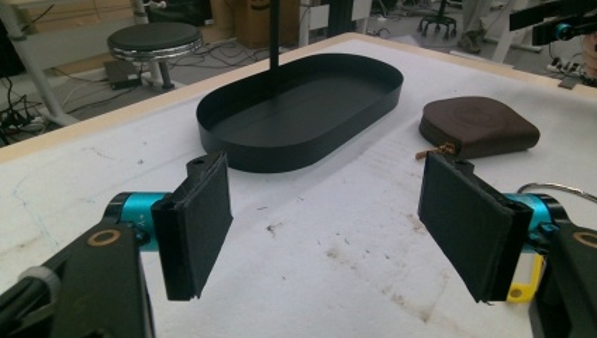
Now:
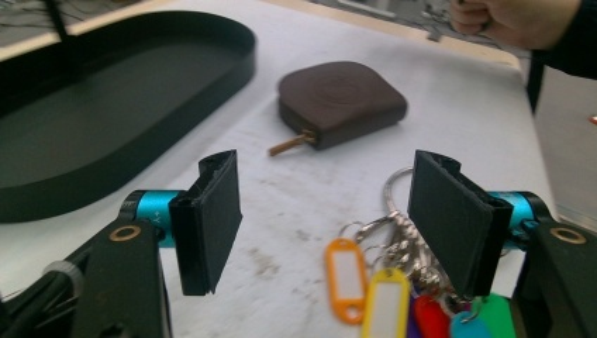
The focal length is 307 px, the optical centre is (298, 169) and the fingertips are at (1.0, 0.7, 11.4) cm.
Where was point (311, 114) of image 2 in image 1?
[453, 131]
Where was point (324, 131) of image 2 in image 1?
[464, 145]
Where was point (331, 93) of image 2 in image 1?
[469, 118]
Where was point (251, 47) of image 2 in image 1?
[399, 82]
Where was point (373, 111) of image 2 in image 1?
[507, 135]
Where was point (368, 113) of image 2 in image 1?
[502, 136]
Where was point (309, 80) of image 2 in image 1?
[449, 107]
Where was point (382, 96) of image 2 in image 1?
[515, 124]
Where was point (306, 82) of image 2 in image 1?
[446, 108]
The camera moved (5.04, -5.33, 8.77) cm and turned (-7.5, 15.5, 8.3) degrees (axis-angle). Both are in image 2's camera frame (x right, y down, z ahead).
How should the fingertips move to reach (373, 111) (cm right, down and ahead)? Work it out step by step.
In image 1: (507, 135)
Lens distortion: small
Without the rotation = (507, 135) rotated by (7.5, -15.5, -8.3) degrees = (397, 79)
Parallax in y = 79 - 111 = -32 px
Pixels from centre = 79 - 169 = -90 px
Depth = (focal length × move down - pixels from centre × move ahead) / parallax = (307 × (-5.33) - (-90) × 8.77) / (-32) = (-1636.31 - (-789.3)) / (-32) = -847.01 / (-32) = 26.5 cm
Right of the camera = (x - centre x) × depth / focal length = (373 - 298) × 26.5 / 307 = 6.5 cm
Down from the camera = (y - centre y) × depth / focal length = (111 - 169) × 26.5 / 307 = -5.0 cm
From the fingertips = (right, down, depth) - fingertips = (6.5, -5.0, 26.5) - (1.0, 0.7, 11.4) = (5.5, -5.7, 15.1) cm
Between the fingers? no
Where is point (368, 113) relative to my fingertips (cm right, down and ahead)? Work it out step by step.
In image 1: (502, 136)
Lens distortion: small
Without the rotation = (502, 136) rotated by (7.5, -15.5, -8.3) degrees = (394, 80)
Parallax in y = 80 - 113 = -33 px
Pixels from centre = 80 - 169 = -89 px
Depth = (focal length × move down - pixels from centre × move ahead) / parallax = (307 × (-5.33) - (-89) × 8.77) / (-33) = (-1636.31 - (-780.53)) / (-33) = -855.78 / (-33) = 25.9 cm
Right of the camera = (x - centre x) × depth / focal length = (368 - 298) × 25.9 / 307 = 5.9 cm
Down from the camera = (y - centre y) × depth / focal length = (113 - 169) × 25.9 / 307 = -4.7 cm
From the fingertips = (right, down, depth) - fingertips = (5.9, -4.7, 25.9) - (1.0, 0.7, 11.4) = (4.9, -5.4, 14.5) cm
Between the fingers? no
